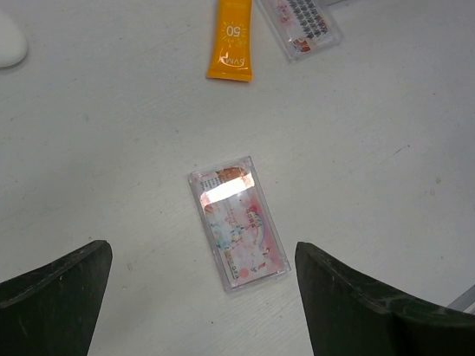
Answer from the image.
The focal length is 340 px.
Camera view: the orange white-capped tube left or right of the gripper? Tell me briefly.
right
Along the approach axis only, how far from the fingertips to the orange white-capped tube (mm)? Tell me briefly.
251 mm forward.
